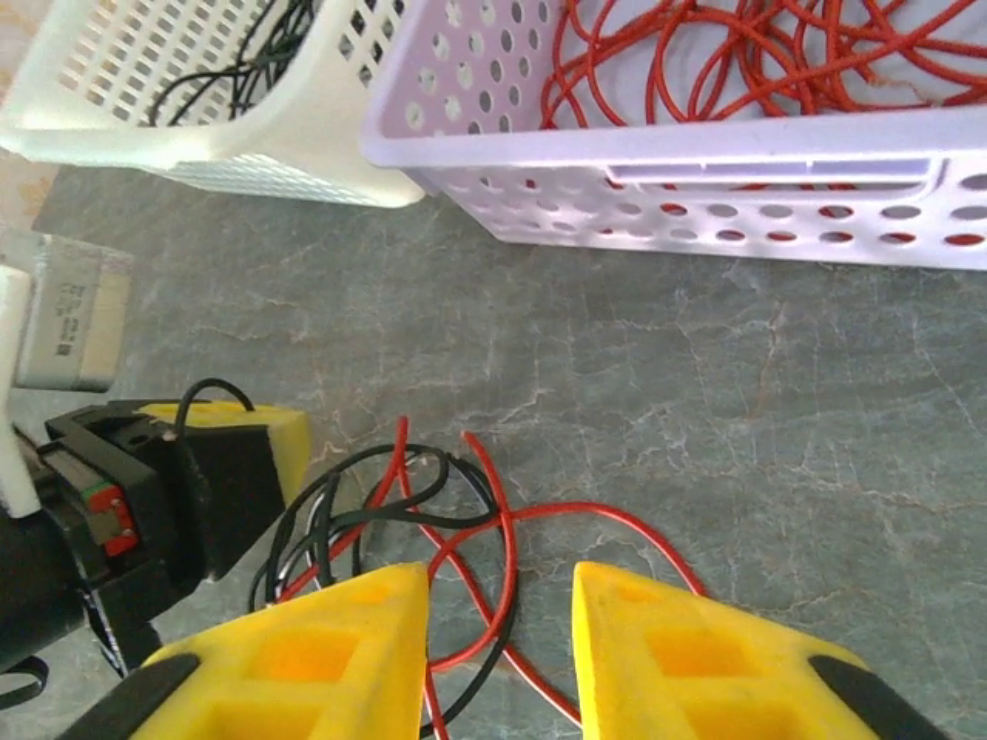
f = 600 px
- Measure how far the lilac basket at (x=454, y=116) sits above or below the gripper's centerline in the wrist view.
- 5.8 cm up
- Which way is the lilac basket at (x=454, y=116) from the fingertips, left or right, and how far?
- 1.7 cm to the left
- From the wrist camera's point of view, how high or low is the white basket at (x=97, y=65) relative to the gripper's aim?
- 7.7 cm up
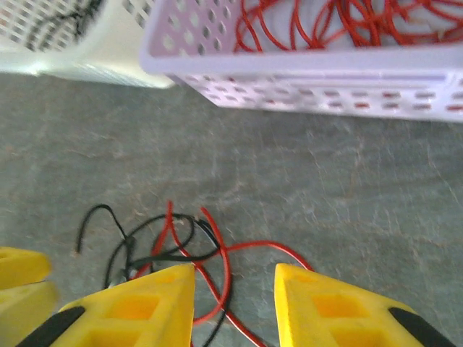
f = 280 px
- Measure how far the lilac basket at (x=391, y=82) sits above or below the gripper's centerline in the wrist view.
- 5.5 cm up
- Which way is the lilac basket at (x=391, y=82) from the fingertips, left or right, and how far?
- 6.3 cm to the right
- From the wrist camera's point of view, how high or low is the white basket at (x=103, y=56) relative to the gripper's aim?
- 6.0 cm up
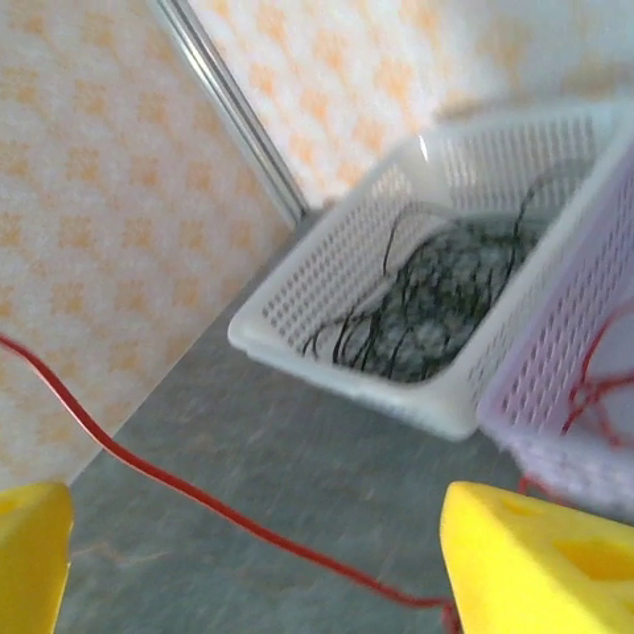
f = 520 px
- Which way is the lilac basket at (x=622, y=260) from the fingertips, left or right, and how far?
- 29.1 cm to the right
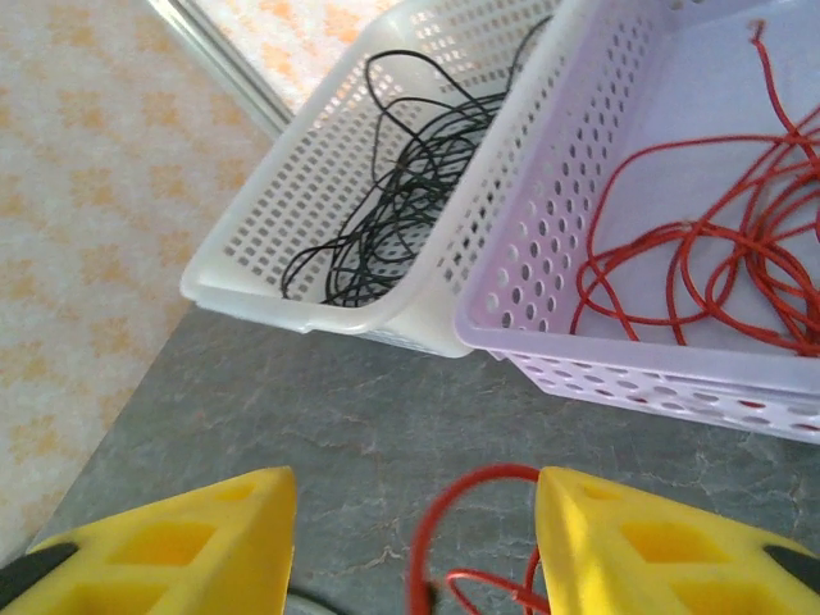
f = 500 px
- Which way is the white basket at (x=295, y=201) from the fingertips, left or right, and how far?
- 10.7 cm to the left
